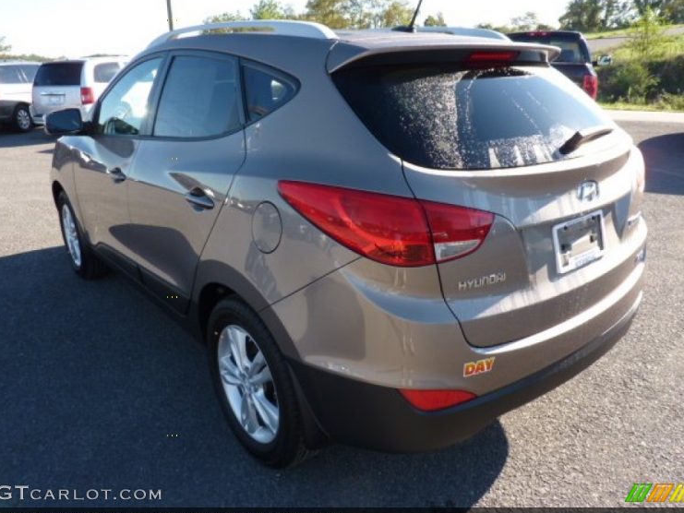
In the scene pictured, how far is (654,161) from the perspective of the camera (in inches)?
351

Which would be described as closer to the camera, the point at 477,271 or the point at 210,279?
the point at 477,271

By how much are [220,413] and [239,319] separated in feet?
2.54

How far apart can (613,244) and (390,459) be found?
4.30 ft

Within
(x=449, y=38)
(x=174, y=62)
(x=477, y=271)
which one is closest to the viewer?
(x=477, y=271)

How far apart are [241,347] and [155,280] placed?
89cm

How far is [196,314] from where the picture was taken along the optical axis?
2.77m

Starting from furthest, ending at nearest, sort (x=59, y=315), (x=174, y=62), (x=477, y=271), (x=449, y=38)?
(x=59, y=315) > (x=174, y=62) > (x=449, y=38) > (x=477, y=271)

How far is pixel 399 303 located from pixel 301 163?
622mm

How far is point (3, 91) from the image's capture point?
49.3 feet

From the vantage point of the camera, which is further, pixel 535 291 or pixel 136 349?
pixel 136 349

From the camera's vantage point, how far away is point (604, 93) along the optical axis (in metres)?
25.0

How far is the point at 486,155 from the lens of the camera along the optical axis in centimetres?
198

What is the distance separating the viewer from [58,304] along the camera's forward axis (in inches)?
167

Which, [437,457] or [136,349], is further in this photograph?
[136,349]

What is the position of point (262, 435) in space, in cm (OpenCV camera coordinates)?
(-34, 77, 251)

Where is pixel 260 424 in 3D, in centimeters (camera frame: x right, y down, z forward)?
(-35, 74, 255)

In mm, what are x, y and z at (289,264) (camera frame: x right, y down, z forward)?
(-185, 27, 2041)

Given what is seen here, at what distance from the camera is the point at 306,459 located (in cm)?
242

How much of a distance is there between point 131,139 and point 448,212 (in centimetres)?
221

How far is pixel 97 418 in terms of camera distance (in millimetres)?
2877

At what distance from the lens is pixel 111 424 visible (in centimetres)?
283

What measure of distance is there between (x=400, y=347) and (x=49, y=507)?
162cm
